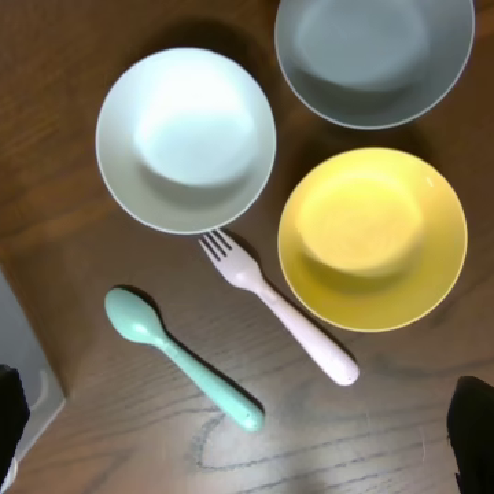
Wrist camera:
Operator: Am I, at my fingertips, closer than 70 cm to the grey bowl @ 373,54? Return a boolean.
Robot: true
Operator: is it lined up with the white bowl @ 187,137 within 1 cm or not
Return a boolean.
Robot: false
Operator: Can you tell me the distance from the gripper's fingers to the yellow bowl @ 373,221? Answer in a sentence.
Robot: The distance separating the yellow bowl @ 373,221 from the fingertips is 25.9 cm.
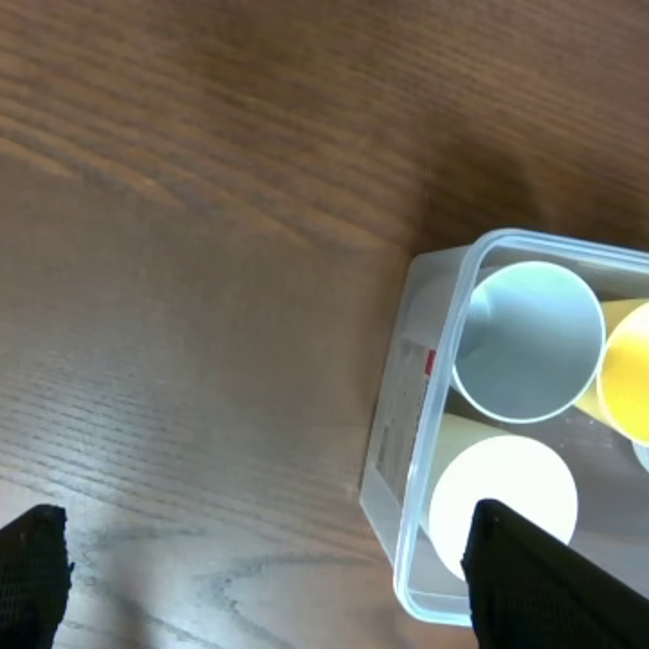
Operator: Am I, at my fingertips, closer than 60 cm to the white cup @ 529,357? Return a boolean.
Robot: true
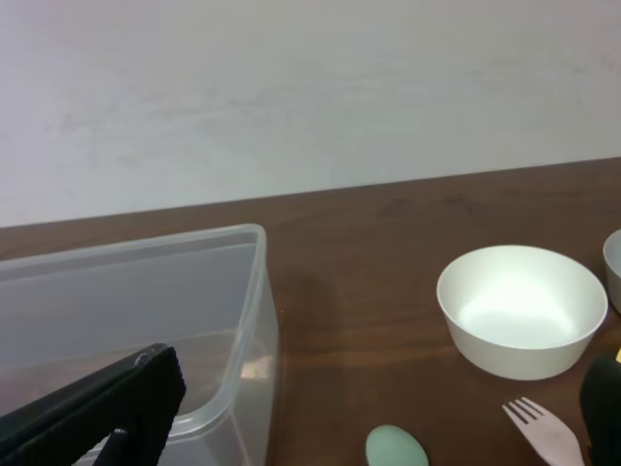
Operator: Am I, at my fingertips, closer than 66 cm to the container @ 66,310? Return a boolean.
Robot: true
